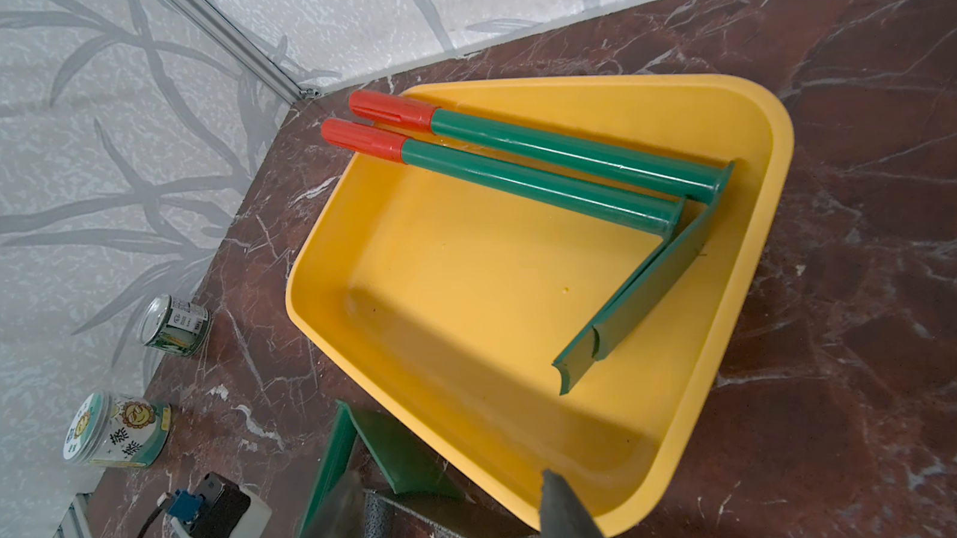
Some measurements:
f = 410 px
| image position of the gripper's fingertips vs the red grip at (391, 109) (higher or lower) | lower |
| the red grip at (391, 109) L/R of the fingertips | left |
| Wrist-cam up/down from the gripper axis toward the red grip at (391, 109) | up |
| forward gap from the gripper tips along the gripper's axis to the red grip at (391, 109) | 34.1 cm |
